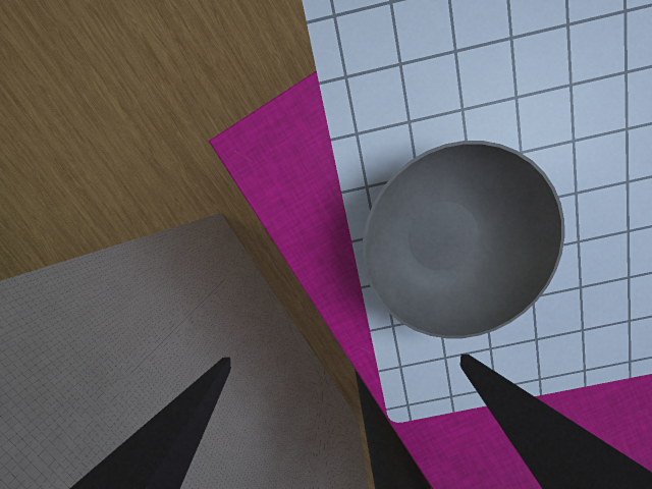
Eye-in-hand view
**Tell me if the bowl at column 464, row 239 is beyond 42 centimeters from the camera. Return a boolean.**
false

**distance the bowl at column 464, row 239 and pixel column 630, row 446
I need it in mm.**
I'd say 369 millimeters.

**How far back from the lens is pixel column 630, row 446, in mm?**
I'd say 394 millimeters.

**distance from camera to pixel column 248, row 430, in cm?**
About 68.4 centimeters.

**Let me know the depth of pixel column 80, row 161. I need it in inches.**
Depth: 47.3 inches.

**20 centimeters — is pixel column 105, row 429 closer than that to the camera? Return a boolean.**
false

